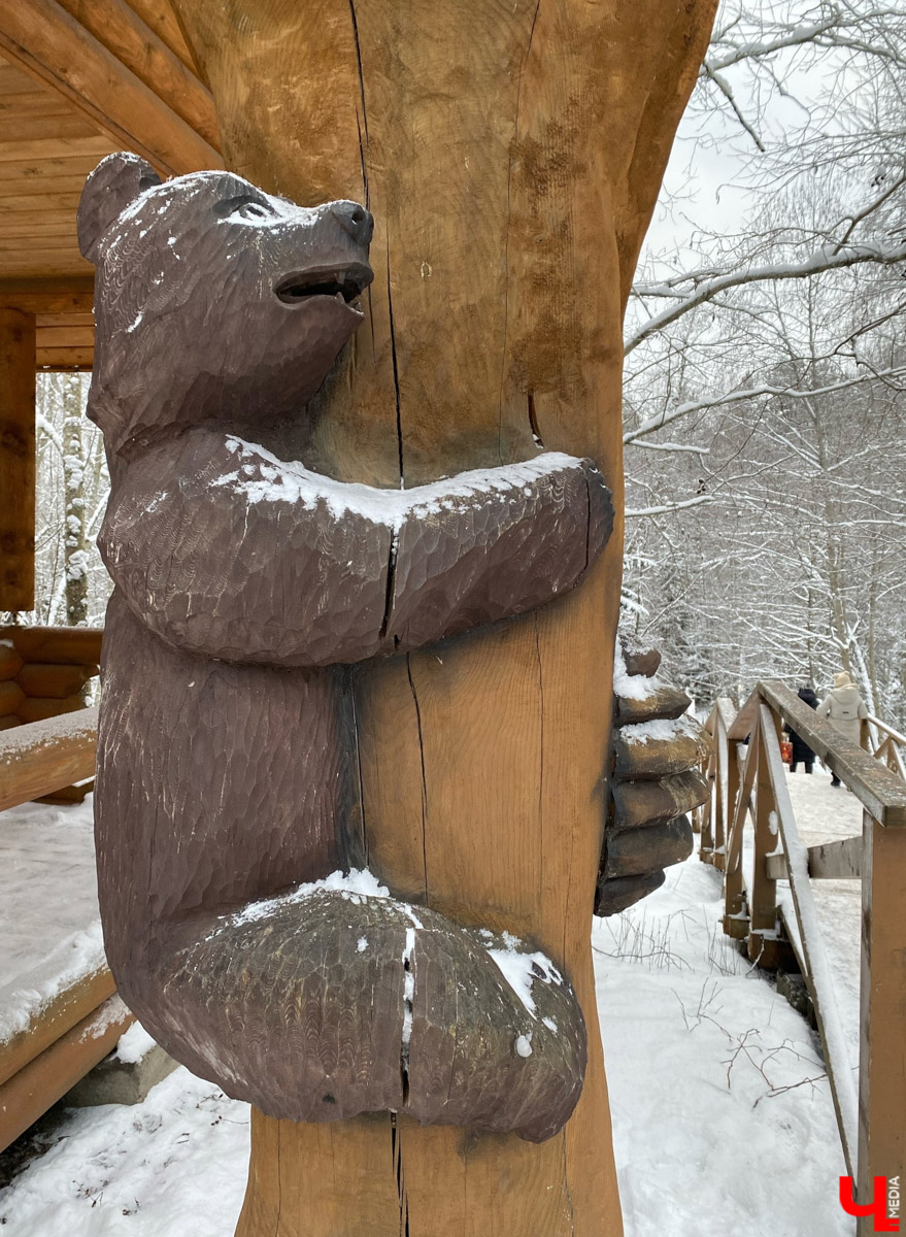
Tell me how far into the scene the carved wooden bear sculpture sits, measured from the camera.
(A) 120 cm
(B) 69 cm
(A) 120 cm
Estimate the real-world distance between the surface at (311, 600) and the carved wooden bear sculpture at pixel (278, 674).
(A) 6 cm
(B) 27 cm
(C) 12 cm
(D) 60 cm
(C) 12 cm
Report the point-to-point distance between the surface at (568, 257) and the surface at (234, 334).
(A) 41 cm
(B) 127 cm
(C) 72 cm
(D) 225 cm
(A) 41 cm
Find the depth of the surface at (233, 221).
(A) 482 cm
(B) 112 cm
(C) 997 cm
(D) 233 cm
(B) 112 cm
